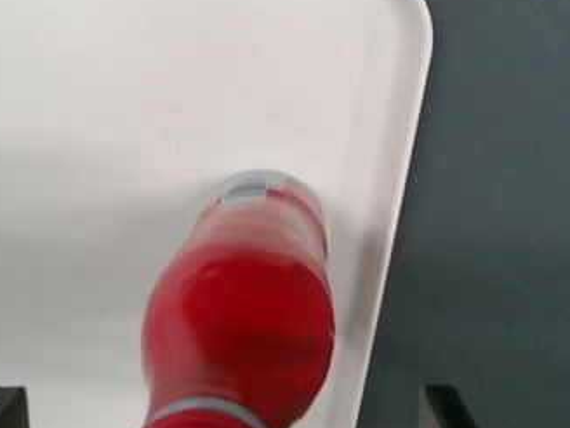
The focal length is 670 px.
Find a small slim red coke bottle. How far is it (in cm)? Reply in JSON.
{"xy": [238, 317], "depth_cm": 15.7}
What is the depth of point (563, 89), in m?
0.278
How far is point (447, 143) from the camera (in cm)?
28.3
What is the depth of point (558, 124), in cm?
28.0
